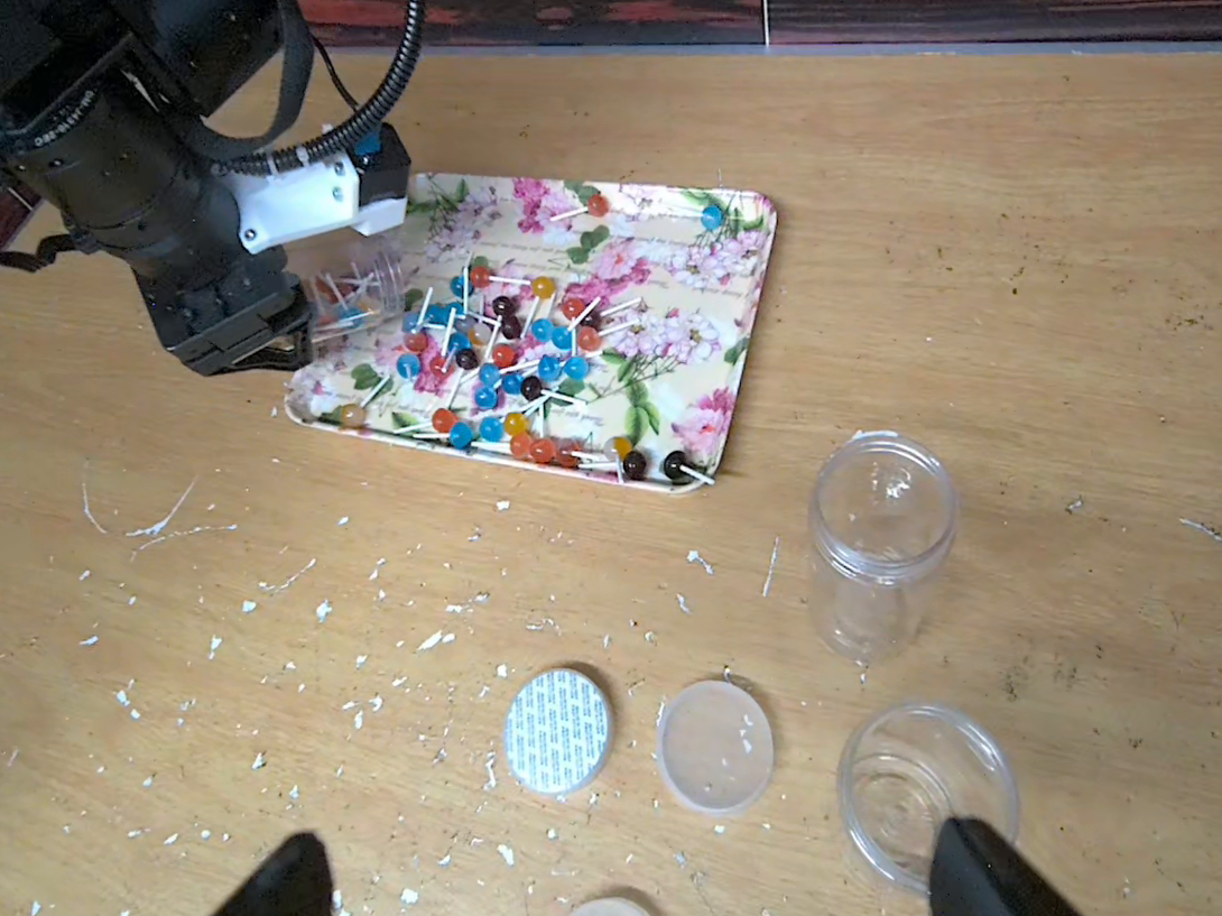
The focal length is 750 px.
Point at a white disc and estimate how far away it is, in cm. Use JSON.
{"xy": [561, 729], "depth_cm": 37.2}
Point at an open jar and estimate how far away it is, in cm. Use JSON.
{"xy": [914, 762], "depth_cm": 33.9}
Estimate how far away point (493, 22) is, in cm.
66.1
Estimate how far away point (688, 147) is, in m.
0.55
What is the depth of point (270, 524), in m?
0.47
